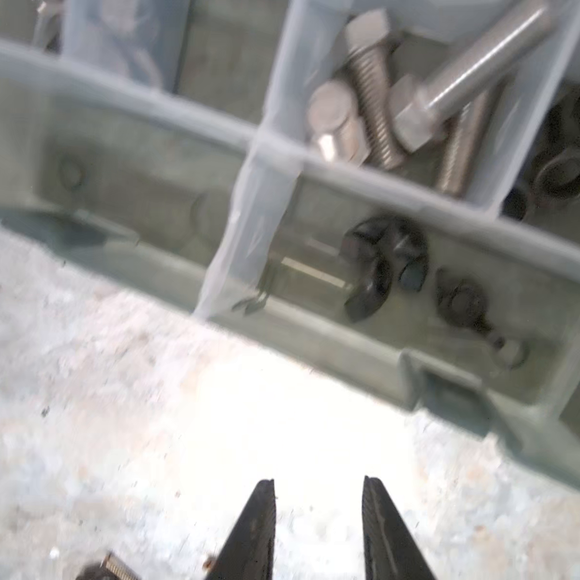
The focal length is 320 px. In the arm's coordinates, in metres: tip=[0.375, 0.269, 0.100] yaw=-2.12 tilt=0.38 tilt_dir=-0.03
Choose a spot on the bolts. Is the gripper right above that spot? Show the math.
Bolts: at (468, 75)
Going straight down, the gripper lands at: (344, 390)
Gap right in the picture ≈ 0.044 m
Gap up in the picture ≈ 0.120 m
Picture right, in the arm's axes = (cos(yaw), sin(yaw)) = (cos(-2.12), sin(-2.12)) = (-0.522, -0.853)
Picture up, in the arm's axes = (-sin(yaw), cos(yaw)) = (0.853, -0.522)
Move = gap right * picture right + gap up * picture up = 0.044 * (-0.522, -0.853) + 0.120 * (0.853, -0.522) = (0.079, -0.100) m
Target = tip + move = (0.375, 0.269) + (0.079, -0.100) = (0.454, 0.169) m
Length of the move = sqrt(0.079^2 + (-0.100)^2) = 0.127 m
Lined up (within 0.02 m)? 0.127 >= 0.02, so no
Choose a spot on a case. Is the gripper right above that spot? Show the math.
Case: at (574, 452)
Going straight down, the gripper lands at: (344, 390)
Gap right in the picture ≈ 0.093 m
Gap up in the picture ≈ -0.005 m
Picture right, in the arm's axes = (cos(yaw), sin(yaw)) = (cos(-2.12), sin(-2.12)) = (-0.522, -0.853)
Picture up, in the arm's axes = (-sin(yaw), cos(yaw)) = (0.853, -0.522)
Move = gap right * picture right + gap up * picture up = 0.093 * (-0.522, -0.853) + (-0.005) * (0.853, -0.522) = (-0.053, -0.077) m
Target = tip + move = (0.375, 0.269) + (-0.053, -0.077) = (0.322, 0.192) m
Length of the move = sqrt((-0.053)^2 + (-0.077)^2) = 0.093 m
Lined up (within 0.02 m)? 0.093 >= 0.02, so no
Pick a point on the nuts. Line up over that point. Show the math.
Nuts: at (565, 175)
Going straight down, the gripper lands at: (344, 390)
Gap right in the picture ≈ 0.087 m
Gap up in the picture ≈ 0.093 m
Picture right, in the arm's axes = (cos(yaw), sin(yaw)) = (cos(-2.12), sin(-2.12)) = (-0.522, -0.853)
Picture up, in the arm's axes = (-sin(yaw), cos(yaw)) = (0.853, -0.522)
Move = gap right * picture right + gap up * picture up = 0.087 * (-0.522, -0.853) + 0.093 * (0.853, -0.522) = (0.034, -0.123) m
Target = tip + move = (0.375, 0.269) + (0.034, -0.123) = (0.409, 0.146) m
Length of the move = sqrt(0.034^2 + (-0.123)^2) = 0.128 m
Lined up before the move (within 0.02 m)? 0.128 >= 0.02, so no
